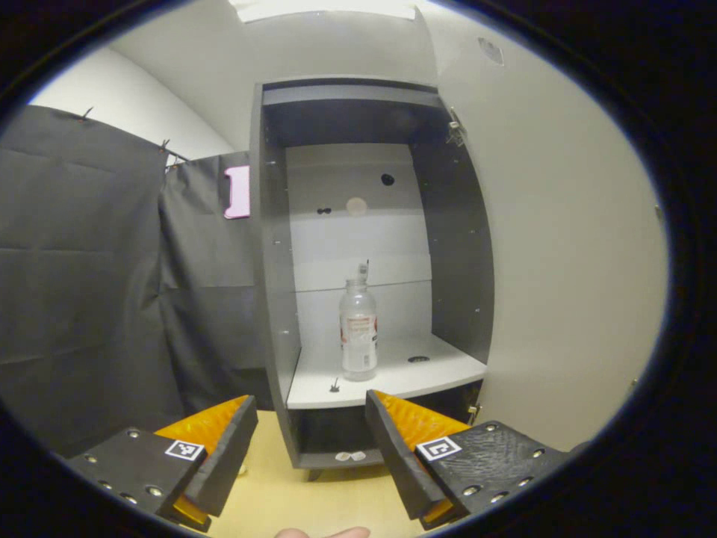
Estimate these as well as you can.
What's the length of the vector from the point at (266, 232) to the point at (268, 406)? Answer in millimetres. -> Roughly 896 mm in a straight line.
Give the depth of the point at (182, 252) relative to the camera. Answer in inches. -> I'd say 29.9 in.
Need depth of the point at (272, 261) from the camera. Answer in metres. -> Depth: 0.316 m.
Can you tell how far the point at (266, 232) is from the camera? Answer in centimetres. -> Close to 28.7 cm.
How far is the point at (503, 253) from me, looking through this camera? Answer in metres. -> The depth is 0.303 m.
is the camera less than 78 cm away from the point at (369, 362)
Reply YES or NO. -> YES
